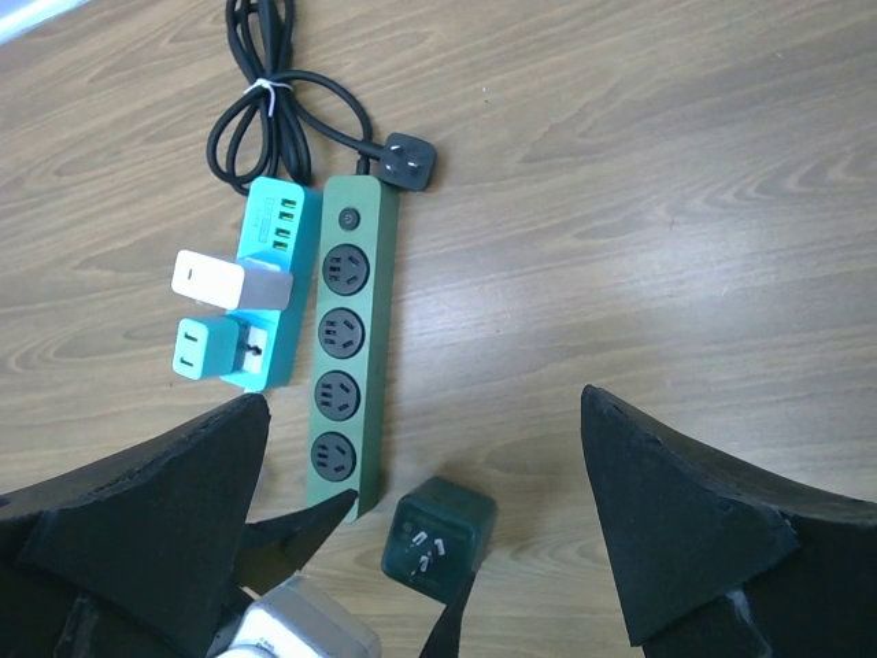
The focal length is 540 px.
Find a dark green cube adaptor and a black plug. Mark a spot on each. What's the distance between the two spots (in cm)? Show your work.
Dark green cube adaptor: pixel (443, 521), depth ≈ 33.4 cm
Black plug: pixel (406, 165), depth ≈ 36.6 cm
Offset across the image ≈ 23.1 cm
Depth offset = 36.6 - 33.4 = 3.2 cm
Distance = √(offset across the image² + depth offset²) = √(23.1² + 3.2²) = 23.3 cm
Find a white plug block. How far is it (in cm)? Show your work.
Location: (254, 284)
Opposite edges: (173, 275), (290, 291)
Size in the image = √((290 - 173)² + (291 - 275)²) = 118 px
Actual size ≈ 7.6 cm
Distance = focal length × actual size / size in the image = 540 × 7.6 / 118 = 34.8 cm
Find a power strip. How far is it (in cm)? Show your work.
Location: (361, 206)
Opposite edges: (316, 345), (387, 350)
Size in the image = √((387 - 316)² + (350 - 345)²) = 71 px
Actual size ≈ 5.1 cm
Distance = focal length × actual size / size in the image = 540 × 5.1 / 71 = 38.8 cm
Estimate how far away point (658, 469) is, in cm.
9.5
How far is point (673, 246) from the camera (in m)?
0.337
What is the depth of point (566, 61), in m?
0.352
